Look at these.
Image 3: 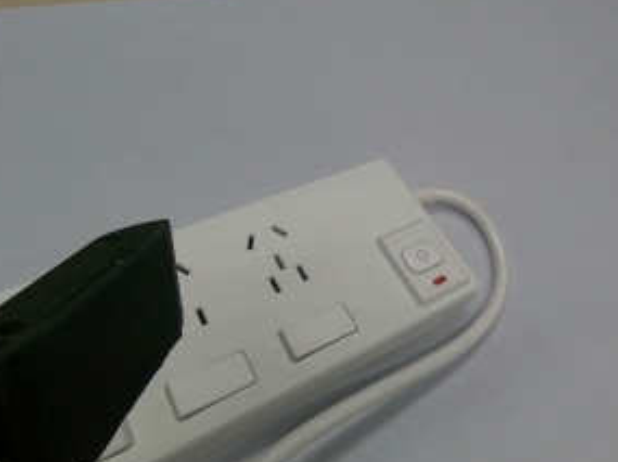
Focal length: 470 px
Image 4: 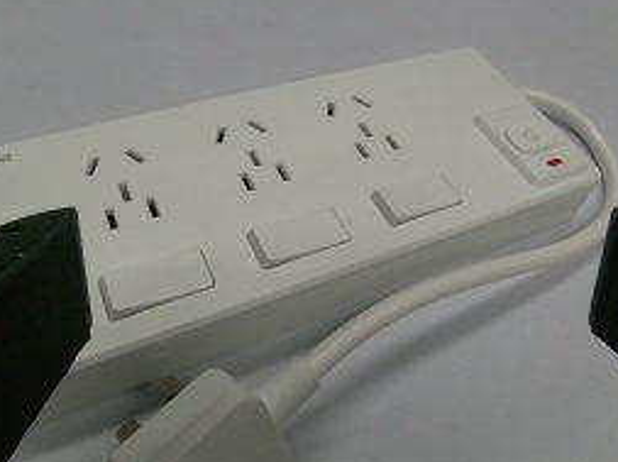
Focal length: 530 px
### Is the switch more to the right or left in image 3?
left

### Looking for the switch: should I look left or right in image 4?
left

